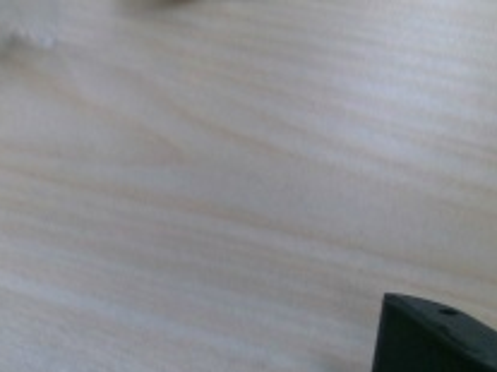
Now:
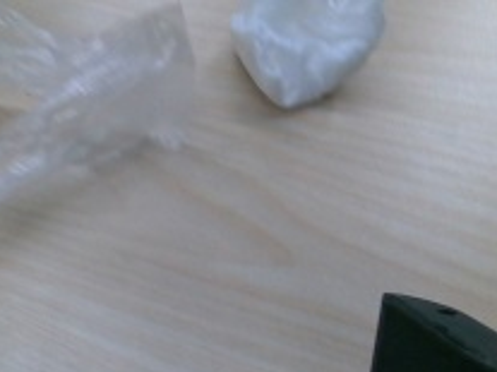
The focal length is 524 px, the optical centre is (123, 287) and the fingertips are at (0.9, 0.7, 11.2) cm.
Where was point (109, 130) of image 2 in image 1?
out of view
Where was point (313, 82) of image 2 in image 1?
out of view
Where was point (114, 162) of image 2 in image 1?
out of view
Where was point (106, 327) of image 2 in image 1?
out of view
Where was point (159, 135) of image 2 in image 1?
[29, 32]
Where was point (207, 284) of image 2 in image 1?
[82, 190]
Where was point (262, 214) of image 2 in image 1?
[147, 111]
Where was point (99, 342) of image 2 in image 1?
out of view
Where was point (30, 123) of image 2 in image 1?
out of view
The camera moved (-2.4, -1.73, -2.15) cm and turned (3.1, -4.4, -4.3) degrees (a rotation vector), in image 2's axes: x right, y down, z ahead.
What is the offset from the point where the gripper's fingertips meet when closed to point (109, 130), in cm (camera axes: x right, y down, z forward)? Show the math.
Match in image 1: out of view, so can't triangulate
Depth ≈ 19.2 cm
Right of the camera = (x - centre x) * depth / focal length = (109 - 123) * 19.2 / 524 = -0.5 cm
Down from the camera = (y - centre y) * depth / focal length = (130 - 287) * 19.2 / 524 = -5.8 cm
From the fingertips = (right, down, depth) - fingertips = (-0.5, -5.8, 19.2) - (0.9, 0.7, 11.2) = (-1.4, -6.5, 8.0) cm
Would the fingertips close on that exact spot? no
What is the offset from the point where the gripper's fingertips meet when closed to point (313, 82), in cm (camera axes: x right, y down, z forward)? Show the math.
Match in image 1: out of view, so can't triangulate
Depth ≈ 18.8 cm
Right of the camera = (x - centre x) * depth / focal length = (313 - 123) * 18.8 / 524 = 6.8 cm
Down from the camera = (y - centre y) * depth / focal length = (82 - 287) * 18.8 / 524 = -7.4 cm
From the fingertips = (right, down, depth) - fingertips = (6.8, -7.4, 18.8) - (0.9, 0.7, 11.2) = (5.9, -8.1, 7.6) cm
Would the fingertips close on that exact spot? no
